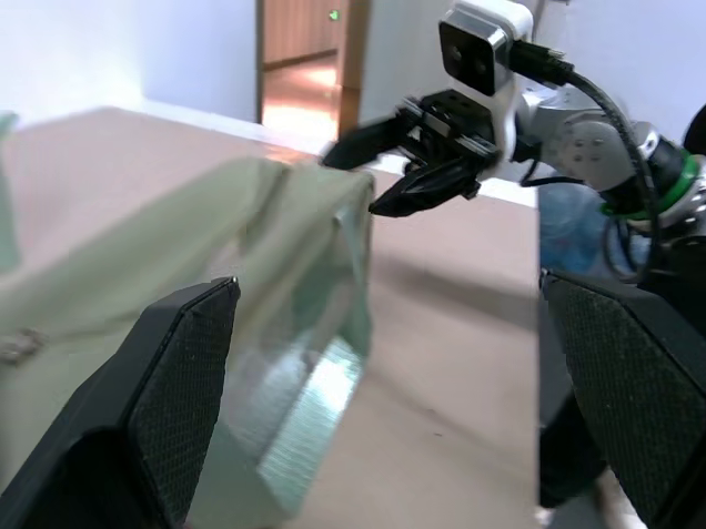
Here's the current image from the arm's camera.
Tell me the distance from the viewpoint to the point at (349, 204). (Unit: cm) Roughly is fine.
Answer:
23
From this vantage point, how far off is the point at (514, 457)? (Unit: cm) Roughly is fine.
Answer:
28
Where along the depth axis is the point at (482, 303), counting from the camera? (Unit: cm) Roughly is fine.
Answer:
42
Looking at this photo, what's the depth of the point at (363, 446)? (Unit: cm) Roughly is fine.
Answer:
28
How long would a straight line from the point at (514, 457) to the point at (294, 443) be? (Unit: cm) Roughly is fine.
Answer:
14
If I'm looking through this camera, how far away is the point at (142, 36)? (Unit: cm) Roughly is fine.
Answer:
87
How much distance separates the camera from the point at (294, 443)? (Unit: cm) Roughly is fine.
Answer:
27
